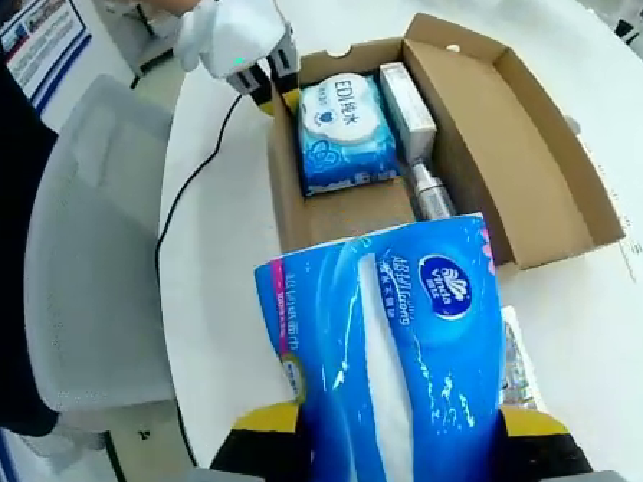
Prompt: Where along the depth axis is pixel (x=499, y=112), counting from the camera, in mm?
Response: Depth: 264 mm.

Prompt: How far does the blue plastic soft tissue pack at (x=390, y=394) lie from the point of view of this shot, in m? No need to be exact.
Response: Estimated at 0.08 m.

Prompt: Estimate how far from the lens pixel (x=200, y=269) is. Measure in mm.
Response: That's 322 mm.

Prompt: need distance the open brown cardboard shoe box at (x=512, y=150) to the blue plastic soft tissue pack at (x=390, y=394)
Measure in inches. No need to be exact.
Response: The distance is about 10 in.

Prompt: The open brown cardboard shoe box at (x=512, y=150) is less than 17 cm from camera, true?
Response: No

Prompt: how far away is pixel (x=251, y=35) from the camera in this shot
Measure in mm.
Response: 189 mm or so.

